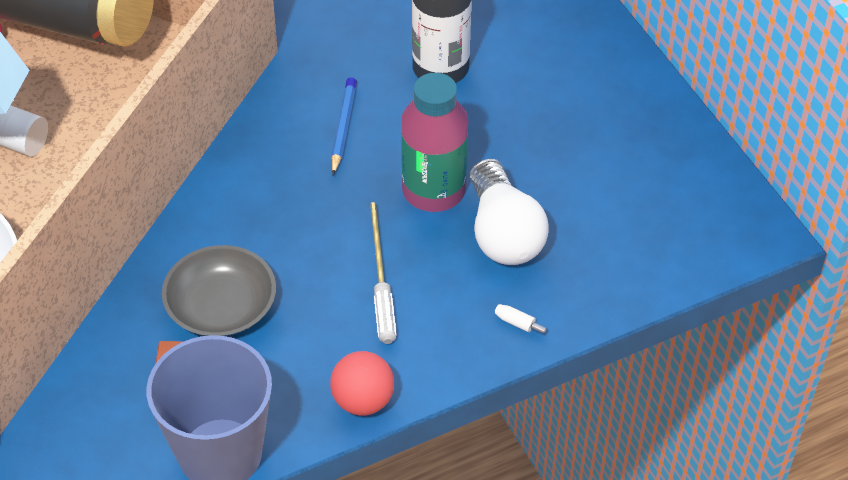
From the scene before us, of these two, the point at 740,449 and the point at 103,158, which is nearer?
the point at 103,158

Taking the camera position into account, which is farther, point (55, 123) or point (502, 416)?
point (502, 416)

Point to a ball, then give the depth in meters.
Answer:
[362, 383], 1.137 meters

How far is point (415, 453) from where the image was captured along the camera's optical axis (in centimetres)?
211.1

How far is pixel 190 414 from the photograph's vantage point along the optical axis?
3.753ft

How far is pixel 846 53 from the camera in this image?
3.761 feet

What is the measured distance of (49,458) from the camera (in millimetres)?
1145

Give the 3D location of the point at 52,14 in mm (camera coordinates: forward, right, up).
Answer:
(1297, -278, 169)

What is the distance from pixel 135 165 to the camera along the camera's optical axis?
3.970 ft

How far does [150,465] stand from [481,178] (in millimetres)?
315

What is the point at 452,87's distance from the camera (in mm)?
1211

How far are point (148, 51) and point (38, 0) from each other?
4.36 inches

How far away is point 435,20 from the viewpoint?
130.5 cm

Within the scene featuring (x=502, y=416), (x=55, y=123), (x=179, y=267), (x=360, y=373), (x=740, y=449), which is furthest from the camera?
(x=502, y=416)

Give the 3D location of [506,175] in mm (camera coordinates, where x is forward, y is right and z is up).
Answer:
(1262, 60, 47)

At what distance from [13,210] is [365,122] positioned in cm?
27.3

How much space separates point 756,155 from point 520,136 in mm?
179

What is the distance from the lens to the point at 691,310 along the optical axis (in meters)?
1.23

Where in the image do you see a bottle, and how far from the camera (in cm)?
[434,145], 122.2 cm
